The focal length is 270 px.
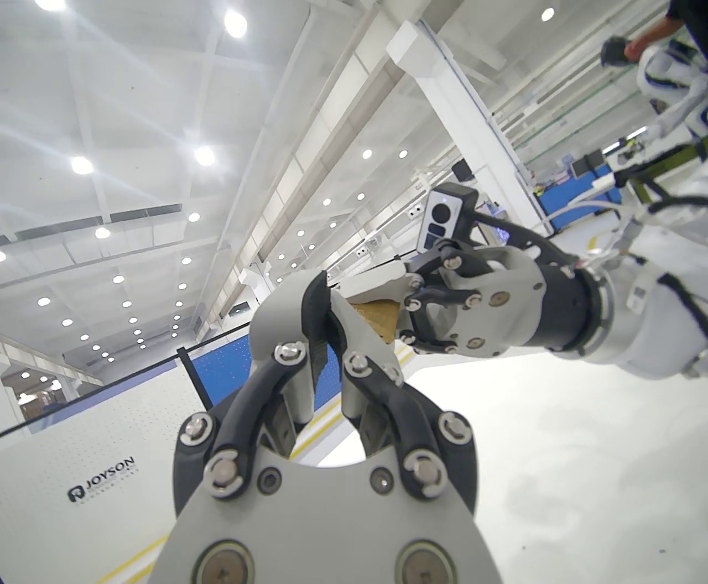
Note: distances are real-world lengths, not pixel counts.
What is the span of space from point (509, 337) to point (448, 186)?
13.4 cm

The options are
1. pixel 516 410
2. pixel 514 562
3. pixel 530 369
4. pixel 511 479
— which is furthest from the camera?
pixel 530 369

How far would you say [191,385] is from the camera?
1.96m

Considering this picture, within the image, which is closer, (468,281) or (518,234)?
(468,281)

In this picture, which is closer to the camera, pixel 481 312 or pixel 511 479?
pixel 481 312

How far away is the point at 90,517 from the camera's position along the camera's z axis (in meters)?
1.43

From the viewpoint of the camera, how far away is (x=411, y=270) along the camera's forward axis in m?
0.16

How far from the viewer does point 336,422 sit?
7.388 ft

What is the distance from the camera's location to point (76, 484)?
56.94 inches

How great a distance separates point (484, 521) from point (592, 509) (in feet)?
0.35

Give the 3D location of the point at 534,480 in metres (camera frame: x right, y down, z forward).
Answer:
(0.236, 0.219, 0.293)

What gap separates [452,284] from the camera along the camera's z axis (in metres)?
0.15

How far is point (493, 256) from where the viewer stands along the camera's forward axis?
0.542 feet

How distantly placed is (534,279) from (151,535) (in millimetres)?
2489

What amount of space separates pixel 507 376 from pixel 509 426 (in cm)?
15.8

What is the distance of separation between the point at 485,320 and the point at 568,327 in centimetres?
5.0

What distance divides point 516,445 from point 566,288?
0.32m

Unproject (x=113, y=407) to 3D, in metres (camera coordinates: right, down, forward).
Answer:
(-1.470, 0.747, 1.668)

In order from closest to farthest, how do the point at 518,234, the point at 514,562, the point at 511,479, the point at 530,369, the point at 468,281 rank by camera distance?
1. the point at 468,281
2. the point at 518,234
3. the point at 514,562
4. the point at 511,479
5. the point at 530,369

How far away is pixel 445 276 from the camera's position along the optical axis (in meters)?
0.16

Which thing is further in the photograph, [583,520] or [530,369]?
[530,369]

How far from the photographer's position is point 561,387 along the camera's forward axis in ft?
1.36

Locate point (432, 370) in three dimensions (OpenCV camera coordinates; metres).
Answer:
(0.281, 0.215, 0.752)
